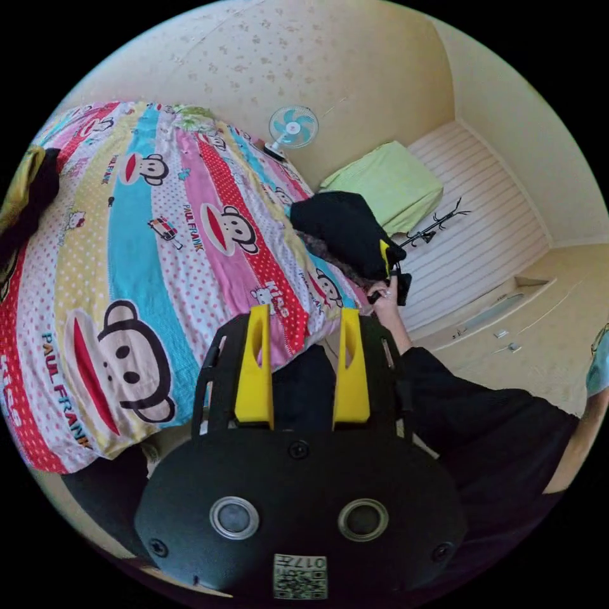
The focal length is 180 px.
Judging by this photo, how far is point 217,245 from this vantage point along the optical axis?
1.299 ft

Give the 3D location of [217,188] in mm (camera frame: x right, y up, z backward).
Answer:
(-313, 417, -486)

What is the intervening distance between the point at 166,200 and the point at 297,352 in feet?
1.75

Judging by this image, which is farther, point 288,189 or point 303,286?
point 288,189

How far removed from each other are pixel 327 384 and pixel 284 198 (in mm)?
885

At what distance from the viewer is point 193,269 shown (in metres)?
0.33

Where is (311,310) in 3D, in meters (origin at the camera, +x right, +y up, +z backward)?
(0.010, -0.002, -0.527)

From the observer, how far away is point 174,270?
29.6cm

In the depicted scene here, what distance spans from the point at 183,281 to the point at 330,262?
639 mm

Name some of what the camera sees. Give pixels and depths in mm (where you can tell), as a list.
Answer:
- green pillow (384,184): 1695 mm
- small fan (292,127)
- dark garment (32,196)
- cartoon monkey bedsheet (158,254): 276 mm

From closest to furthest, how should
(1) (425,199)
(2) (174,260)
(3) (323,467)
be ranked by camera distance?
(3) (323,467) → (2) (174,260) → (1) (425,199)

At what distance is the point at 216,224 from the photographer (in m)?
0.43

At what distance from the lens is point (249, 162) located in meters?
0.77

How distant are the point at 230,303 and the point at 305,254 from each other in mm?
429

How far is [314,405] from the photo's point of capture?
40.5 cm

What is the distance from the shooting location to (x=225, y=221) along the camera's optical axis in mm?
456

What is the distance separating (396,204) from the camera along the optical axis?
1.68 meters

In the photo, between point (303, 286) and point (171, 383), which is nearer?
point (171, 383)
